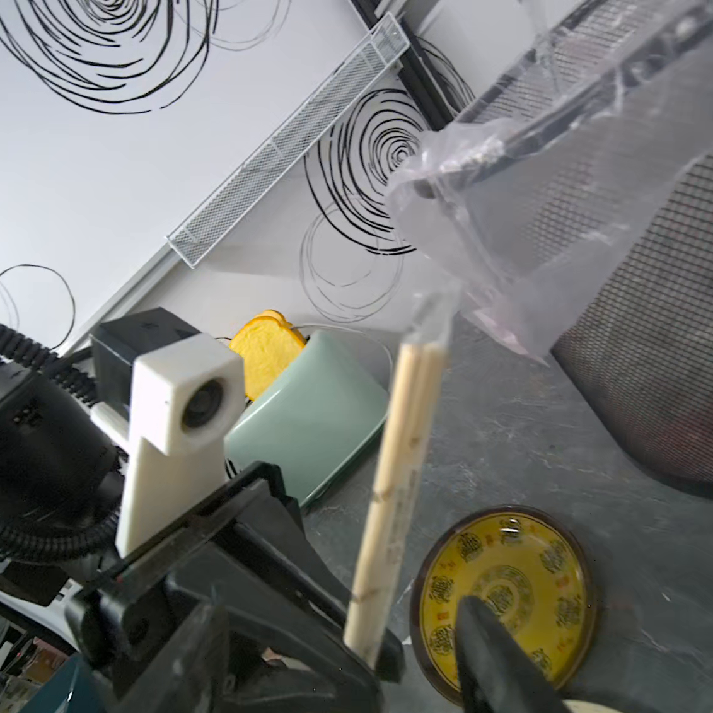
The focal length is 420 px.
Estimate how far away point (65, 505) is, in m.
0.19
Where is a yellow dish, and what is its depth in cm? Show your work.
Pixel: (505, 583)
Edges: (408, 618), (594, 585)
Span in the image = √((594 - 408)² + (618 - 585)²) = 189 px
Actual span ≈ 14.9 cm
Distance from the camera = focal length · actual span / span in the image = 420 · 14.9 / 189 = 33.1 cm
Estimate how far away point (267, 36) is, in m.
0.65
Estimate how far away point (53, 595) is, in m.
0.24
